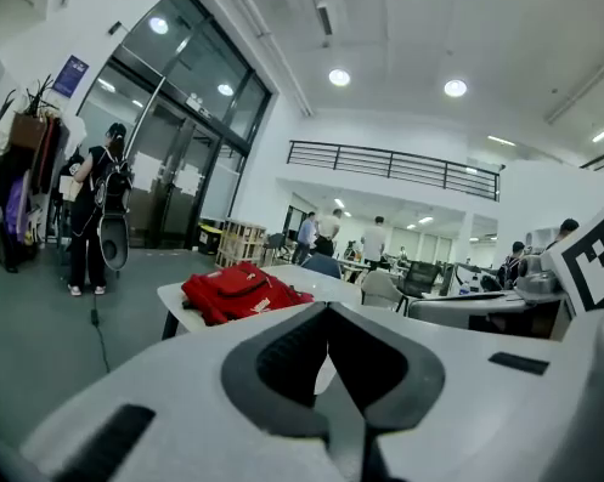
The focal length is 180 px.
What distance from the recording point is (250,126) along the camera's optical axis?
12.904 feet

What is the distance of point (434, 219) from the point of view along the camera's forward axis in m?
4.373

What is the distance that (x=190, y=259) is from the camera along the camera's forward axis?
2.985m

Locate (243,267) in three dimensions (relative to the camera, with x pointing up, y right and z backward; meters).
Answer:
(-0.105, -0.224, -0.705)

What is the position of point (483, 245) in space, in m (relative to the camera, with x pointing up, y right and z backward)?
(-0.318, 4.963, -3.737)

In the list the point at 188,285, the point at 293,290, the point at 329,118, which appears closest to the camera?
the point at 188,285

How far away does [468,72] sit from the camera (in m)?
1.829

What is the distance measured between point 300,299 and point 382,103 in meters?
5.241

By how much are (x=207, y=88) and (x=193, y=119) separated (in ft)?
2.229

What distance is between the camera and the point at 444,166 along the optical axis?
347.8 centimetres

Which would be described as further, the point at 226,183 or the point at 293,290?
the point at 226,183

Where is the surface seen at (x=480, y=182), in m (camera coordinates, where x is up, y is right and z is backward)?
(1.283, 4.305, -3.099)

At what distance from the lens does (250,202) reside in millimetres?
4273

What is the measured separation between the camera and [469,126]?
3122 mm

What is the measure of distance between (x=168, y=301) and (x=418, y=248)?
19.837ft

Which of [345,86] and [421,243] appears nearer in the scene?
[345,86]

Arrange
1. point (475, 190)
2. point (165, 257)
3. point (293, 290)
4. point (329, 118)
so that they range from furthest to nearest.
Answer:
point (329, 118) → point (475, 190) → point (165, 257) → point (293, 290)

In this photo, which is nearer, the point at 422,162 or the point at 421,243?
the point at 422,162

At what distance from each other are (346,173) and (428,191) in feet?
6.907

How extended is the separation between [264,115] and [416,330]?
5.112 metres

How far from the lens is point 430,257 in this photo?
489.0 cm

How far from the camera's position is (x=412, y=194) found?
12.555 ft

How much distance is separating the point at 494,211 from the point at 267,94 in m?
6.470
